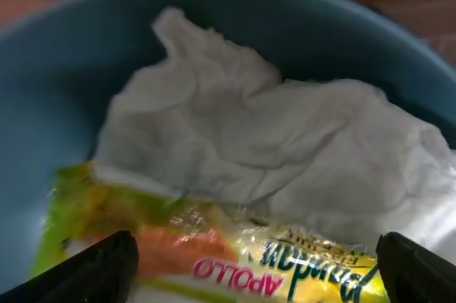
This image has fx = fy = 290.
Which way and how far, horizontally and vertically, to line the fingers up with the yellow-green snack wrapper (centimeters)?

Left by 1.1 cm / down by 0.4 cm.

